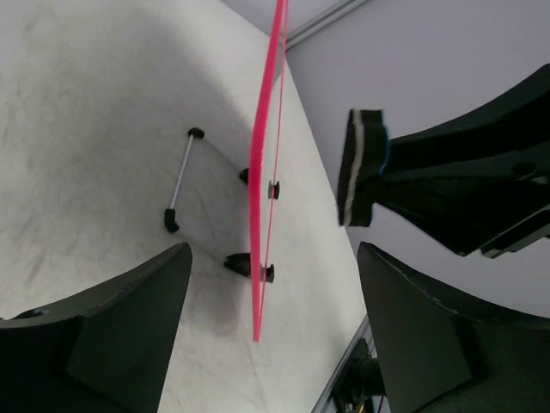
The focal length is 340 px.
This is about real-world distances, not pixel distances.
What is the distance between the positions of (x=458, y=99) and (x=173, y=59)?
2.056ft

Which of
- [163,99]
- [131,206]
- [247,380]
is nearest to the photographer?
[131,206]

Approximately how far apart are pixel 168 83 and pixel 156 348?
39.5cm

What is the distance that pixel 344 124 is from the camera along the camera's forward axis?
86.8 centimetres

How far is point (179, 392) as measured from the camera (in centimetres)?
29.8

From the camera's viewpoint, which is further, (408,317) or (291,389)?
(291,389)

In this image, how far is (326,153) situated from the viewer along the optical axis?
2.937ft

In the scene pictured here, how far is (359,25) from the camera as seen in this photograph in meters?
0.82

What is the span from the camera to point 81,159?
0.29 m

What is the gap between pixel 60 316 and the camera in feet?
0.23

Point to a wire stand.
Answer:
(181, 176)

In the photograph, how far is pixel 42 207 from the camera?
0.25 metres

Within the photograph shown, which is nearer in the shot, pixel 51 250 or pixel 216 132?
pixel 51 250

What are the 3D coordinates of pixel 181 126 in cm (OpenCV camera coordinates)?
(-12.0, -10.8, 42.3)

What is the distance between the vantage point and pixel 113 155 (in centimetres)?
32.1

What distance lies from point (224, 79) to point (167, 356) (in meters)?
0.52

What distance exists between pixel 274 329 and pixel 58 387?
0.41 metres

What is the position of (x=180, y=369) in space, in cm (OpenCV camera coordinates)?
(-8.9, 14.4, 30.7)
